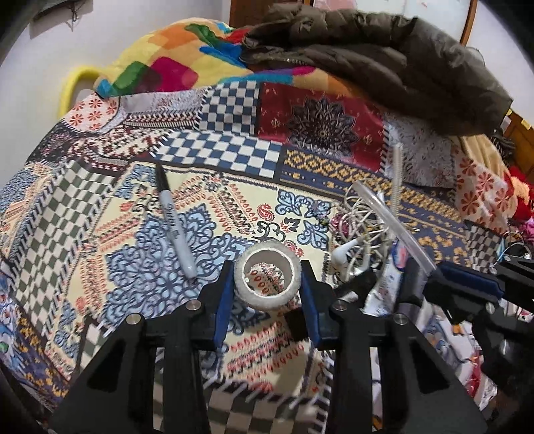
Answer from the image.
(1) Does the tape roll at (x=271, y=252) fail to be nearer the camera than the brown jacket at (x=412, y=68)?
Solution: no
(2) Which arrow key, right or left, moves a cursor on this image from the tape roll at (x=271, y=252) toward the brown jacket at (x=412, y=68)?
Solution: right
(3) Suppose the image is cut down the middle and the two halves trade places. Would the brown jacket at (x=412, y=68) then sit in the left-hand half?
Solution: yes
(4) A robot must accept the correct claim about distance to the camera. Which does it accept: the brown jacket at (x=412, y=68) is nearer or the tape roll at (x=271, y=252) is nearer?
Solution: the tape roll is nearer
